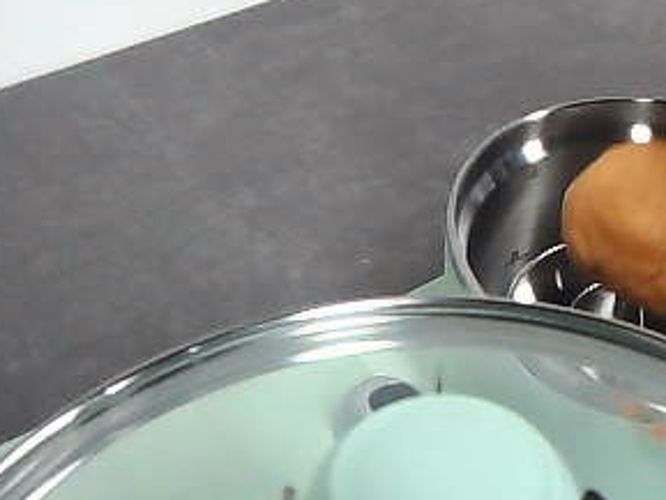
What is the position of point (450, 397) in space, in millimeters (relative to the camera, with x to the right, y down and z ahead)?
(14, 17, 120)

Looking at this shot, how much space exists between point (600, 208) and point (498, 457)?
0.814 ft

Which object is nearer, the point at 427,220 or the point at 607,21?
the point at 427,220

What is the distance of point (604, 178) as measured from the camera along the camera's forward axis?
0.350 meters

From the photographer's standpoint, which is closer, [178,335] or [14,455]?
[14,455]

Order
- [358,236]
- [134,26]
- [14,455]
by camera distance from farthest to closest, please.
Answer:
[134,26], [358,236], [14,455]

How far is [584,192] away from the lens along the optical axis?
0.355 m

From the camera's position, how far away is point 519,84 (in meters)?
0.659

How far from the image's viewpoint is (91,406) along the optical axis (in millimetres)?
175

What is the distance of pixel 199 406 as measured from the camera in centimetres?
18.2

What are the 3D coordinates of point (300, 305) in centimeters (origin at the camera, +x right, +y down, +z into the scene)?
(-1.6, 2.8, 52.5)

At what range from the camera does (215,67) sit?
2.206ft

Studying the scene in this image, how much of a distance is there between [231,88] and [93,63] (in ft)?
0.300

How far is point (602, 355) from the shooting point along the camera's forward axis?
0.599ft

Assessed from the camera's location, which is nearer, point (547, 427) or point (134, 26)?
point (547, 427)

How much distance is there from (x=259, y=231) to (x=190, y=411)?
384 mm

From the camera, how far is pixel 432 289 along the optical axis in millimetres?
515

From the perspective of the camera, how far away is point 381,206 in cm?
57.8

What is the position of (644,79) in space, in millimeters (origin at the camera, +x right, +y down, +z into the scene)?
(201, -111, 664)

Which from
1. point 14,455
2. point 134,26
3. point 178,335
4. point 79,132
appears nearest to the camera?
point 14,455

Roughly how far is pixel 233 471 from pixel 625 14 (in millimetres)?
496

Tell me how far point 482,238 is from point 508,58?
1.089 ft

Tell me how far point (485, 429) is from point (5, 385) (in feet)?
1.358
